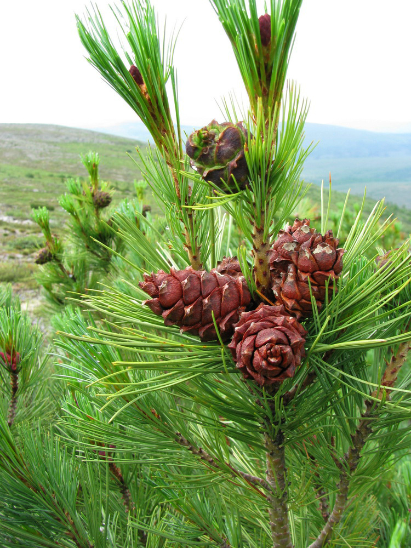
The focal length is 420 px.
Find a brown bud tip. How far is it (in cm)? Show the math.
Location: (265, 29)
Endpoints: (264, 13), (265, 46)
Apparent size = sqrt((265 - 264)**2 + (46 - 13)**2) = 33 px
Real size ~ 1.2 cm
Distance = focal length * real size / apparent size = 420 * 1.2 / 33 = 15.3 cm
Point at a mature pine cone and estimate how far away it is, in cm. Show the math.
Location: (198, 300)
Endpoints: (140, 286), (245, 309)
Apparent size = sqrt((245 - 140)**2 + (309 - 286)**2) = 107 px
Real size ~ 4.4 cm
Distance = focal length * real size / apparent size = 420 * 4.4 / 107 = 17.3 cm
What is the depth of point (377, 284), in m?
0.175
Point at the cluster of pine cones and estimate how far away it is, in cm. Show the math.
Location: (236, 306)
Endpoints: (165, 324), (338, 276)
Apparent size = sqrt((338 - 165)**2 + (324 - 276)**2) = 180 px
Real size ~ 7.2 cm
Distance = focal length * real size / apparent size = 420 * 7.2 / 180 = 16.8 cm
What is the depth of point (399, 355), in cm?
21.4
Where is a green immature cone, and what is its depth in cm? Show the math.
Location: (220, 153)
Endpoints: (206, 125), (240, 187)
Apparent size = sqrt((240 - 206)**2 + (187 - 125)**2) = 71 px
Real size ~ 2.8 cm
Distance = focal length * real size / apparent size = 420 * 2.8 / 71 = 16.6 cm
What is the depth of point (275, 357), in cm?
15.4
